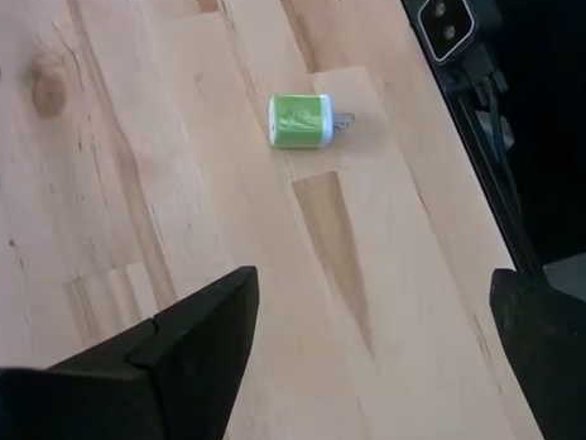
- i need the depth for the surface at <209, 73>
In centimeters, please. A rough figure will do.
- about 27 cm
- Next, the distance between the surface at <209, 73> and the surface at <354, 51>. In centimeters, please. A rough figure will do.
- about 10 cm
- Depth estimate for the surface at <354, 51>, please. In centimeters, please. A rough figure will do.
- about 29 cm
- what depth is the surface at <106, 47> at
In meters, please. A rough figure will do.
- about 0.26 m
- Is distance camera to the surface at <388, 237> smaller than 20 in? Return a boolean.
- true
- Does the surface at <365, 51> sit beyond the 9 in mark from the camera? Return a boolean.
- true
